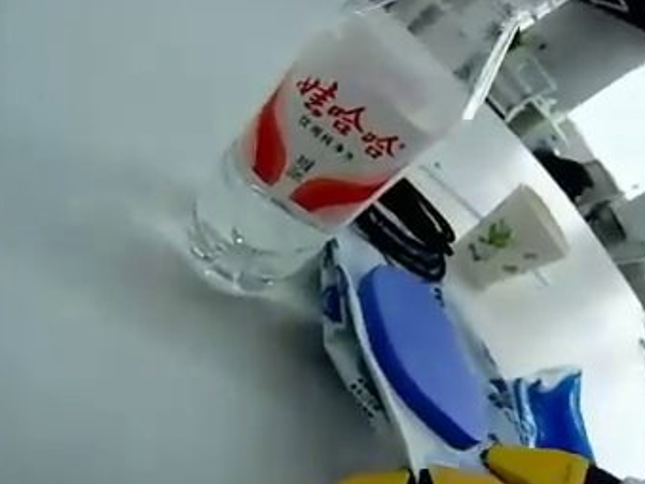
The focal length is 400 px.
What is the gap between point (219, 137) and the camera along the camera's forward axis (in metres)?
0.231

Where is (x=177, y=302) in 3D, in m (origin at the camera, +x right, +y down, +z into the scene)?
(-0.061, 0.023, 0.159)

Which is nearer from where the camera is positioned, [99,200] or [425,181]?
[99,200]

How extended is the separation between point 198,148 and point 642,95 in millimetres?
4404

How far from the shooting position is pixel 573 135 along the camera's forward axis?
11.153ft

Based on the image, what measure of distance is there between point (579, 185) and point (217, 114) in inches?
102.75

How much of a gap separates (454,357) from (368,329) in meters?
0.050

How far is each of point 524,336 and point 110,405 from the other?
34.4 cm

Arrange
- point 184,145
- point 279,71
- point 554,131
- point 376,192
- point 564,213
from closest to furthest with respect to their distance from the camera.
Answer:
point 376,192 → point 184,145 → point 279,71 → point 564,213 → point 554,131

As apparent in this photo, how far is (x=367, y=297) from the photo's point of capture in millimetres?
166

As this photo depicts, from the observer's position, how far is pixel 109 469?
0.105 metres

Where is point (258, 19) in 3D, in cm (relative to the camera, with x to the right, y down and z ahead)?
(-7.4, -22.4, 35.9)

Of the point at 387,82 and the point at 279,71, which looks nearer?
the point at 387,82

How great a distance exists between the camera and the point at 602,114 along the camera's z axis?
325.1cm

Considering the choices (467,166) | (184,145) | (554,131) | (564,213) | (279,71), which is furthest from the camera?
(554,131)

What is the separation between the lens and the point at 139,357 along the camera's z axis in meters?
0.136

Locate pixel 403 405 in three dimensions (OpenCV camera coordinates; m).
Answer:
(0.028, 0.059, 0.136)

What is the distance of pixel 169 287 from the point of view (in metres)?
0.161

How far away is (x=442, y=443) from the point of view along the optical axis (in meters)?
0.135

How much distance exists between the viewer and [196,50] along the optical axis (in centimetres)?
26.7

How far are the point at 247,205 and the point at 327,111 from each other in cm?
4.7

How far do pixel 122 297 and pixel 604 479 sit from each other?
22.0 cm

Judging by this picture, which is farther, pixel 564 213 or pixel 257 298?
pixel 564 213
